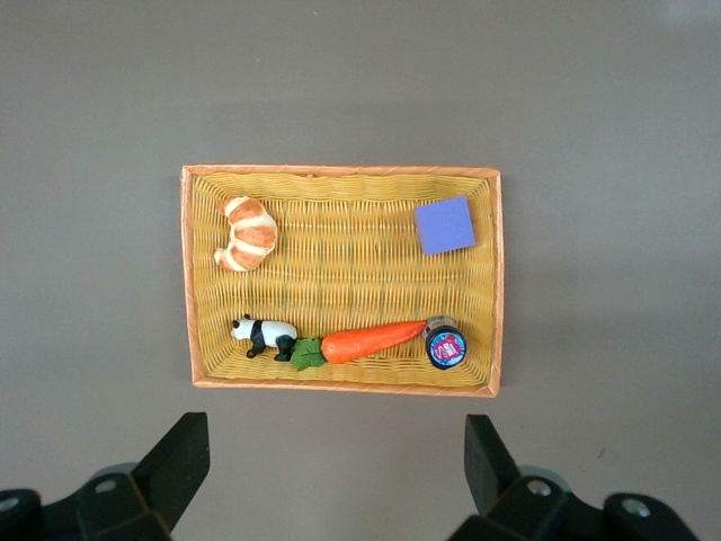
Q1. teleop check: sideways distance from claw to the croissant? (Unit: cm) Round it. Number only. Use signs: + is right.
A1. -13

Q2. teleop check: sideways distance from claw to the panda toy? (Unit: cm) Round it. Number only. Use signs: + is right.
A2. -10

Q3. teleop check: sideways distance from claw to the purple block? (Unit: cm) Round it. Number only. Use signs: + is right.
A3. 11

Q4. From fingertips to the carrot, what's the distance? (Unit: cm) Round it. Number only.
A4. 42

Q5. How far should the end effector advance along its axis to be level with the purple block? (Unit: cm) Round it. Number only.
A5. 37

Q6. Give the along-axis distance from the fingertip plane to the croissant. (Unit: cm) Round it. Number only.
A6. 40

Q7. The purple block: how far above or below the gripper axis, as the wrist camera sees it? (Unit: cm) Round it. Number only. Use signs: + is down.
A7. -9

